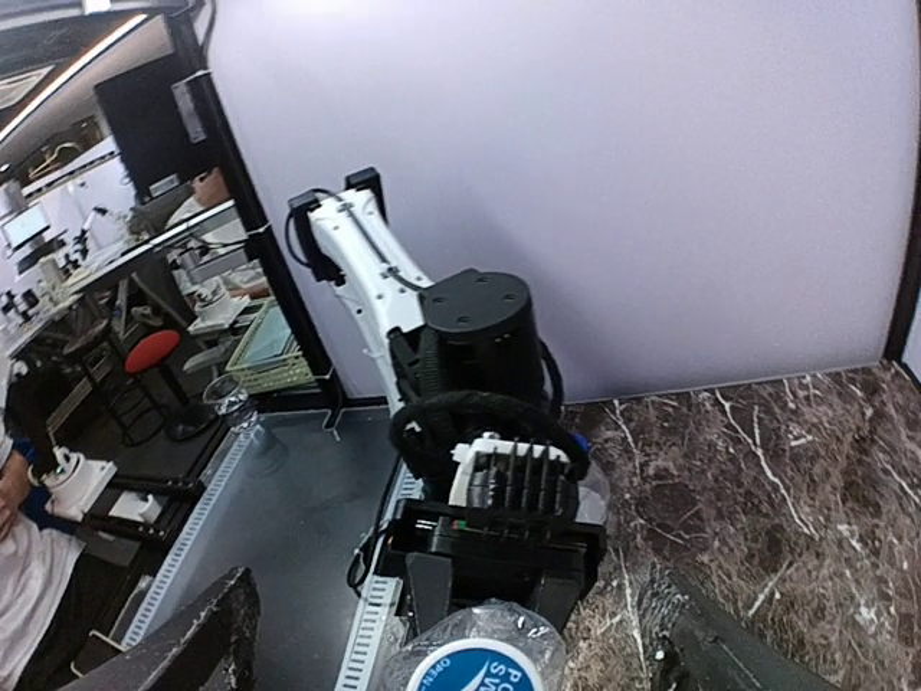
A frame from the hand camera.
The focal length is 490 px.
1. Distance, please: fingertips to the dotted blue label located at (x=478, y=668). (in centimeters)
2.4 cm
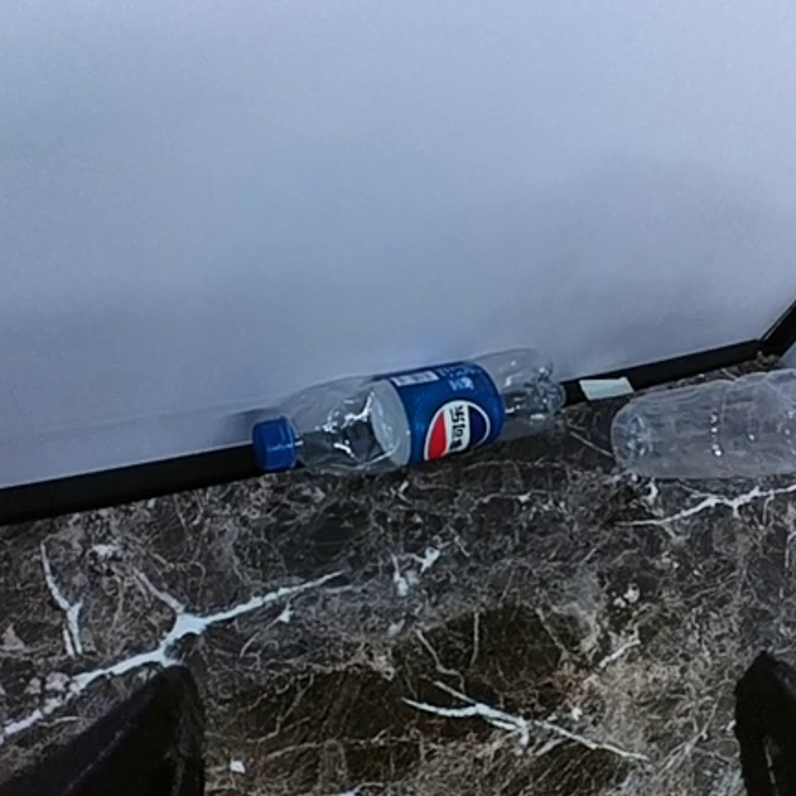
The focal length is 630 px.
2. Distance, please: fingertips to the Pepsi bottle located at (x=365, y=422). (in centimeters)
30.8 cm
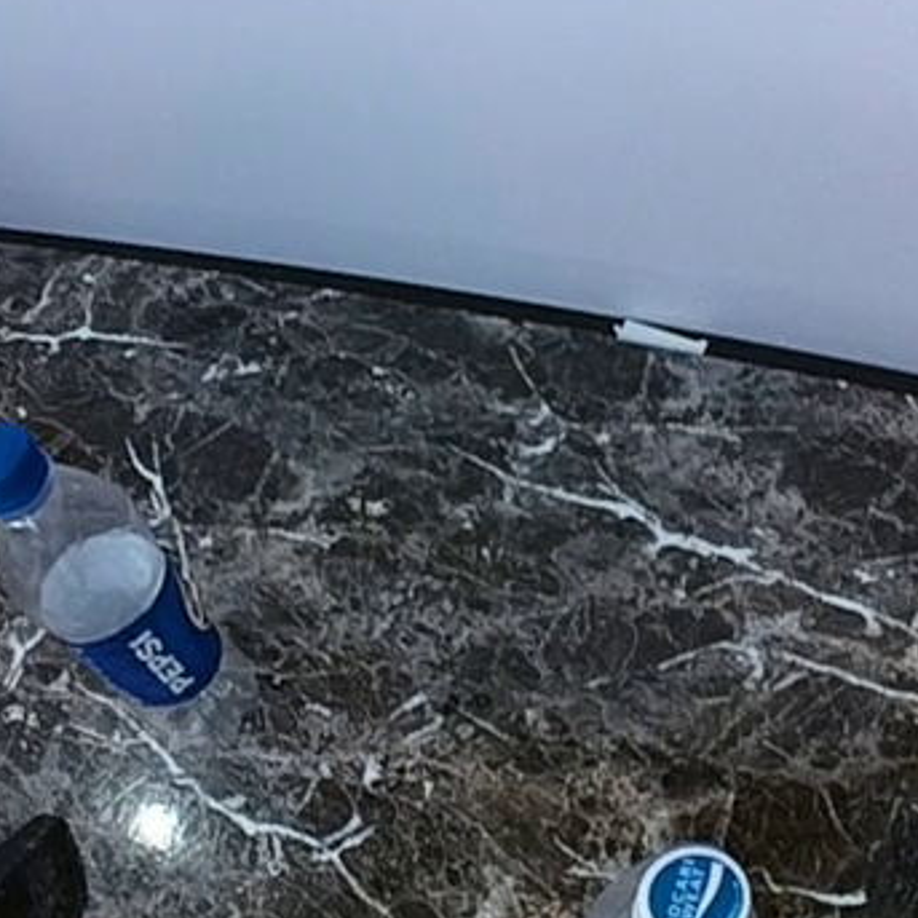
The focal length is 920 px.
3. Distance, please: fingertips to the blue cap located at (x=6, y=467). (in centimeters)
26.1 cm
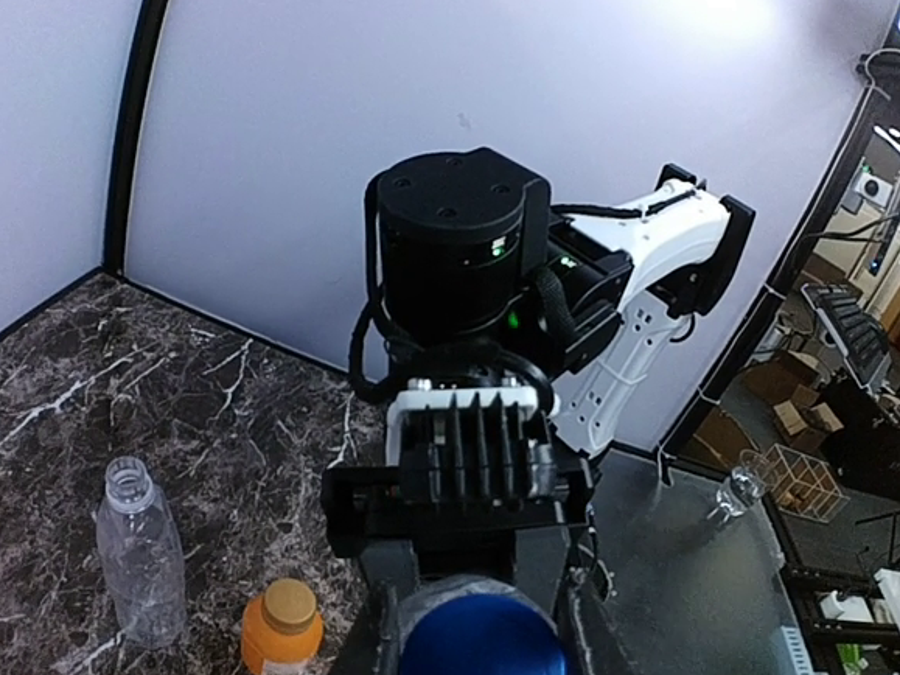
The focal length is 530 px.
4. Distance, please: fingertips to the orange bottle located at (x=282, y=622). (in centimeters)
30.4 cm
